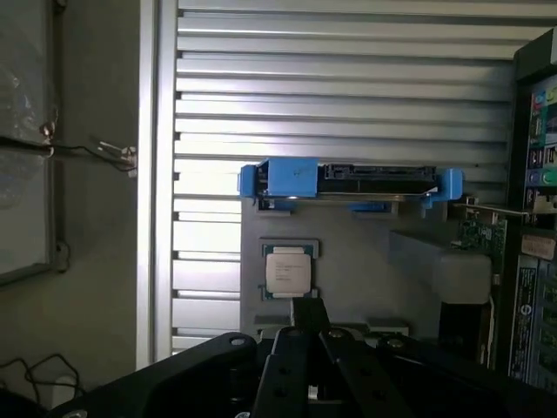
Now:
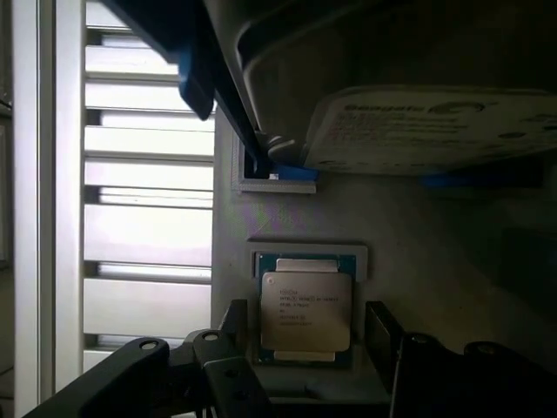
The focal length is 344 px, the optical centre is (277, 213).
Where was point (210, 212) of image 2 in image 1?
[239, 224]
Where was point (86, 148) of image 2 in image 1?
[175, 192]
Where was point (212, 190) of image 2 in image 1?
[240, 213]
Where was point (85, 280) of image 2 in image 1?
[173, 261]
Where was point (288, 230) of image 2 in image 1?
[279, 233]
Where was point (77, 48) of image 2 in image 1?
[170, 141]
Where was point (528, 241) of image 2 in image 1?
[395, 236]
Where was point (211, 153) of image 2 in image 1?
[239, 194]
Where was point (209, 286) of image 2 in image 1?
[238, 263]
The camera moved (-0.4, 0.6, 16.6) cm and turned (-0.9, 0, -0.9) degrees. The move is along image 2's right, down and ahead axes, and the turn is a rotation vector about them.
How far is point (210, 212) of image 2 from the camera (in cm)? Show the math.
In image 1: (239, 224)
Lens distortion: small
Corrected for the turn = (239, 224) rotated by (0.9, 0, 0.9) degrees = (239, 218)
Parallax in x = 239 - 210 = 29 px
Pixels from centre = 239 - 277 = -38 px
Depth = (focal length * move right - pixels from centre * move ahead) / parallax = (344 * (-0.4) - (-38) * 16.6) / 29 = (-137.6 - (-630.8)) / 29 = 493.2 / 29 = 17.0 cm
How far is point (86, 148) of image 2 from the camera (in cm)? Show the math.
In image 1: (175, 192)
Lens distortion: small
Corrected for the turn = (175, 192) rotated by (0.9, 0, 0.9) degrees = (175, 185)
Parallax in x = 175 - 86 = 89 px
Pixels from centre = 175 - 277 = -102 px
Depth = (focal length * move right - pixels from centre * move ahead) / parallax = (344 * (-0.4) - (-102) * 16.6) / 89 = (-137.6 - (-1693.2)) / 89 = 1555.6 / 89 = 17.5 cm
